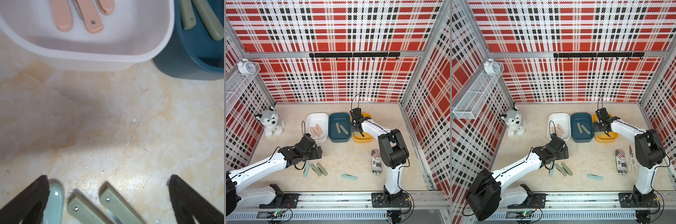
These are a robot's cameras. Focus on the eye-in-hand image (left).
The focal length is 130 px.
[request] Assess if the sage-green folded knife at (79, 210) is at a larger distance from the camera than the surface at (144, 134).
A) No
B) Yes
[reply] A
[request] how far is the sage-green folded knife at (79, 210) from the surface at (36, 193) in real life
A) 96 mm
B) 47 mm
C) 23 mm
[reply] A
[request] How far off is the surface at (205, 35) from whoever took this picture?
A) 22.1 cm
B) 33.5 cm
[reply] A
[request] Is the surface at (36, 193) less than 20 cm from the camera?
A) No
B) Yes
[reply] B
